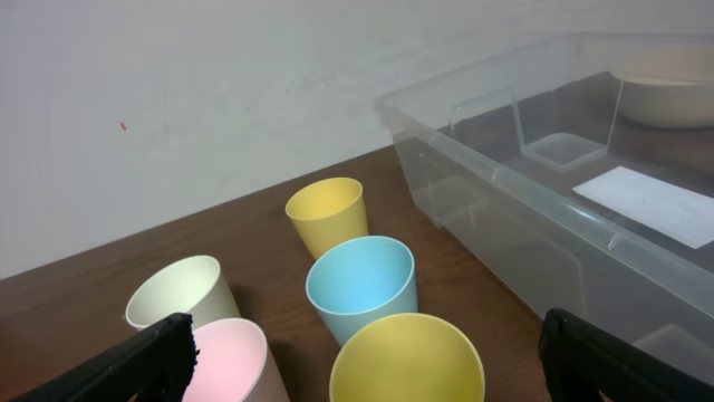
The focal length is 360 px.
Need the left-right offset of the container located at (514, 127) wrt the fingertips. Answer in cm. About 20 cm right.
Which way is the yellow cup located at (407, 361) from the gripper, left or right? It's right for the yellow cup located at (407, 361).
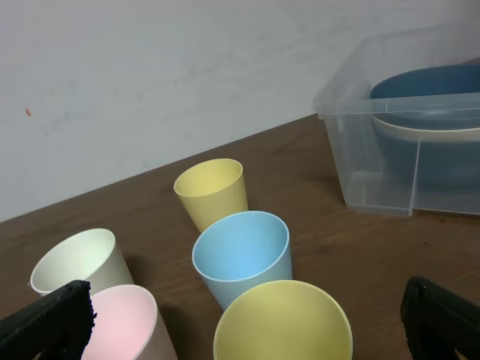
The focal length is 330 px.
Need the left-right offset of the yellow cup located at (283, 323) wrt the fingertips. Answer in cm. About 3 cm right.
Which way is the container located at (476, 169) from the gripper, left or right? It's right for the container located at (476, 169).
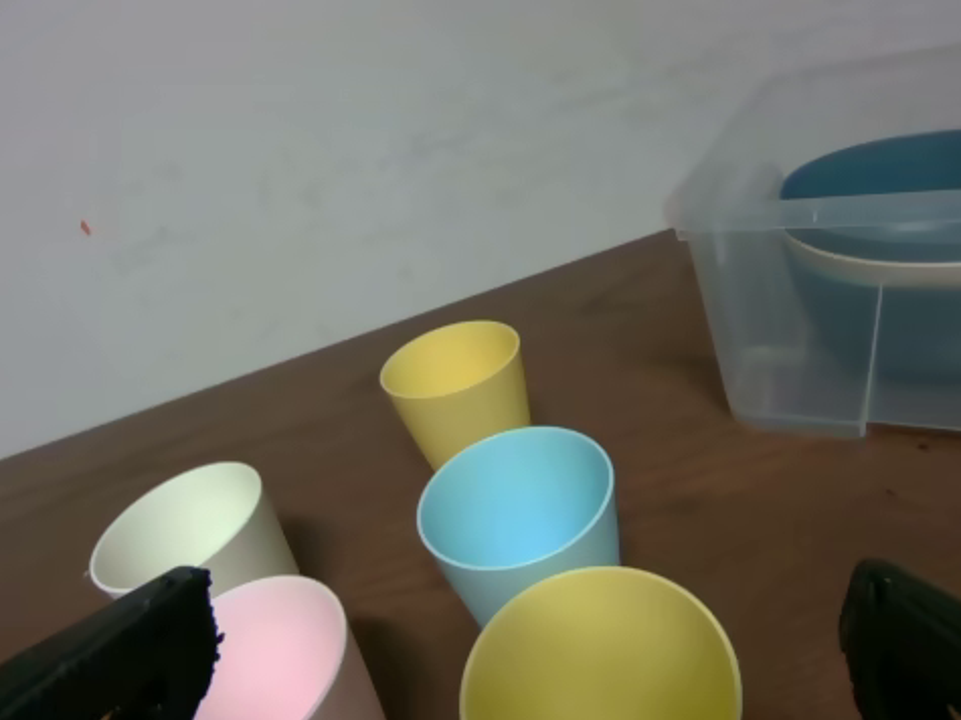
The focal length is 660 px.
Need the left-right offset of the dark blue bowl located at (951, 332) wrt the fingertips. Answer in cm. About 19 cm right.
Which way is the yellow cup located at (601, 654) from the gripper, left or right? It's right for the yellow cup located at (601, 654).
